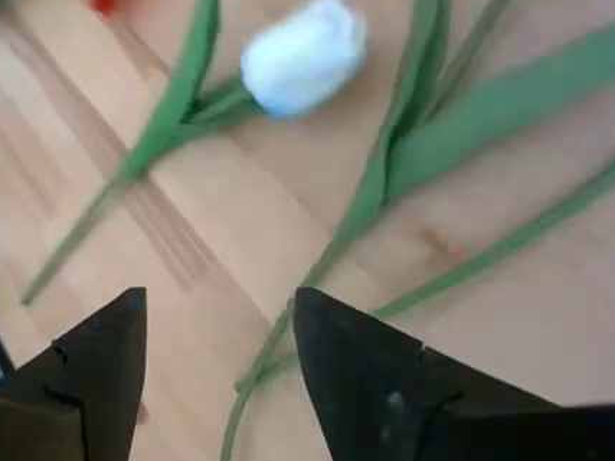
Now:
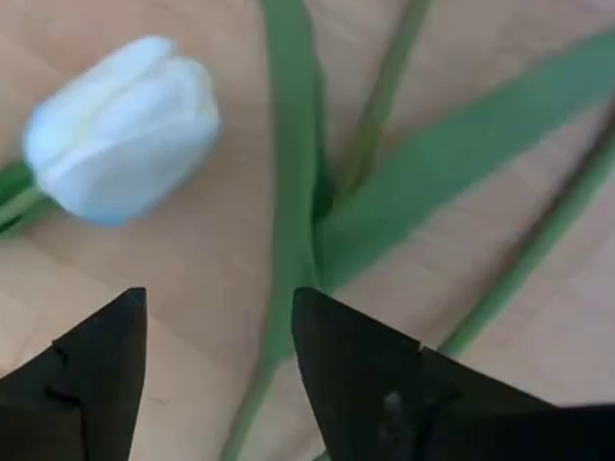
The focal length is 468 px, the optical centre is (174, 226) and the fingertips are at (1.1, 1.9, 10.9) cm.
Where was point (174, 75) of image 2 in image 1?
[337, 19]
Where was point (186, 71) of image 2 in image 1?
[346, 17]
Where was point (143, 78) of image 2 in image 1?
[315, 18]
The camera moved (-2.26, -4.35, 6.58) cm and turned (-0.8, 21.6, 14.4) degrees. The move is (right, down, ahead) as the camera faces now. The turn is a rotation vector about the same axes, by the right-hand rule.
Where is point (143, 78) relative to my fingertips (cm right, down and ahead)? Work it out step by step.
In image 1: (315, 18)
Lens distortion: small
With the camera's turn undone = (315, 18) rotated by (0.8, -21.6, -14.4) degrees = (81, 8)
Shift in y = 8 - 78 = -70 px
Pixels from centre = 8 - 226 = -218 px
Depth = (focal length · move down - pixels from centre · move ahead) / shift = (468 · (-4.35) - (-218) · 6.58) / (-70) = (-2035.8 - (-1434.44)) / (-70) = -601.36 / (-70) = 8.6 cm
Right of the camera = (x - centre x) · depth / focal length = (143 - 174) · 8.6 / 468 = -0.6 cm
Down from the camera = (y - centre y) · depth / focal length = (78 - 226) · 8.6 / 468 = -2.7 cm
From the fingertips = (right, down, depth) - fingertips = (-0.6, -2.7, 8.6) - (1.1, 1.9, 10.9) = (-1.7, -4.6, -2.3) cm
Between the fingers? no
